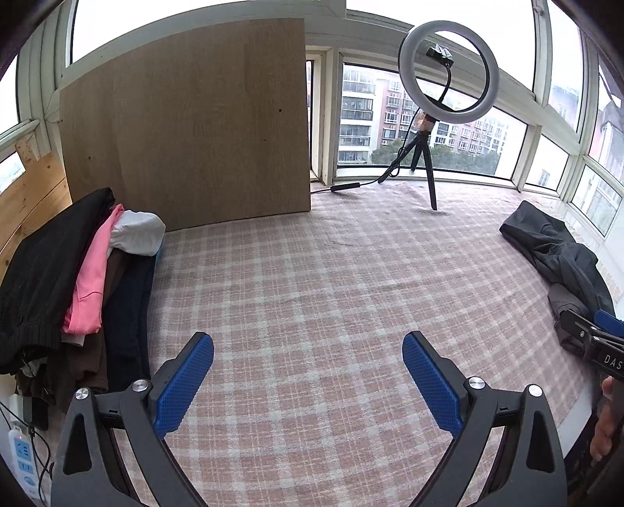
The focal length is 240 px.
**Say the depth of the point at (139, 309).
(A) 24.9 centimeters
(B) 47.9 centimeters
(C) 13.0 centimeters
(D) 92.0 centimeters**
(A) 24.9 centimeters

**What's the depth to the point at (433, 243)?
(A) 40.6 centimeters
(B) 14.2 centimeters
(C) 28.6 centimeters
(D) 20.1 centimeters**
(A) 40.6 centimeters

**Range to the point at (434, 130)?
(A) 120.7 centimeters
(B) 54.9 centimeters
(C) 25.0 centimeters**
(B) 54.9 centimeters

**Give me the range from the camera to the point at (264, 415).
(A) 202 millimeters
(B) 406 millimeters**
(A) 202 millimeters

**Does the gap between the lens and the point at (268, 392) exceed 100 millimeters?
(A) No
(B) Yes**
(B) Yes

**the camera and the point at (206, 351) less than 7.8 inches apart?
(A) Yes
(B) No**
(A) Yes

